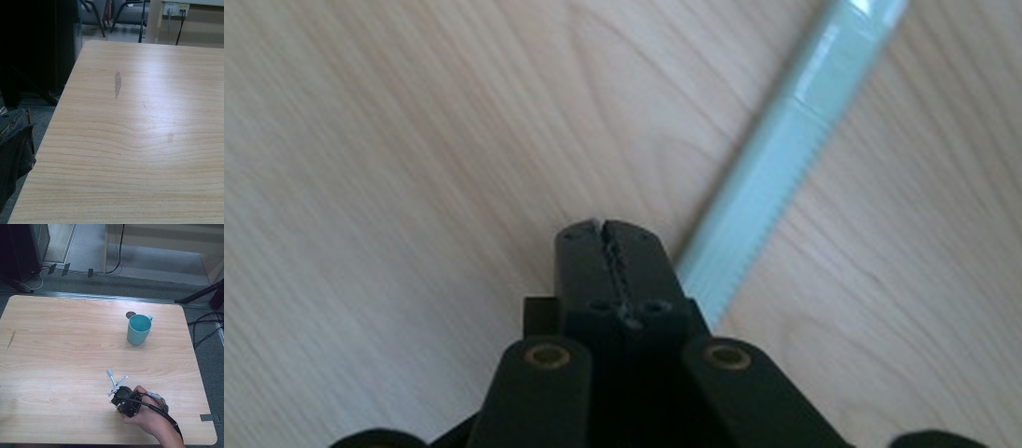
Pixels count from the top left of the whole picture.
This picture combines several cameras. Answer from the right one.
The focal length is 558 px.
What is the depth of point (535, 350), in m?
0.075
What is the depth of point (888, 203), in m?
0.134
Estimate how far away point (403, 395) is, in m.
0.147
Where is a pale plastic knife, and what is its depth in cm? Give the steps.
Position in the image: (796, 99)
Opposite edges: (770, 98), (829, 133)
Span in the image = sqrt((829 - 770)^2 + (133 - 98)^2) = 69 px
Actual span: about 1.6 cm
Depth = focal length * actual span / span in the image = 558 * 1.6 / 69 = 12.9 cm
